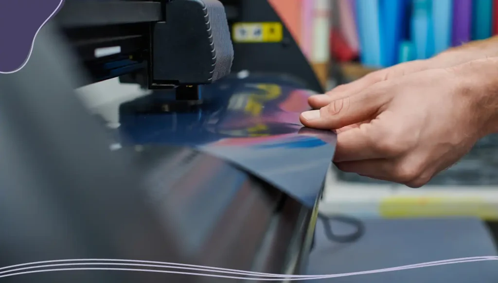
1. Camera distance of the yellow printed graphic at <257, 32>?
about 89.8 cm
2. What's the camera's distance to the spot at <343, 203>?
about 110.5 cm
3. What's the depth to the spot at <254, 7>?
about 89.3 cm
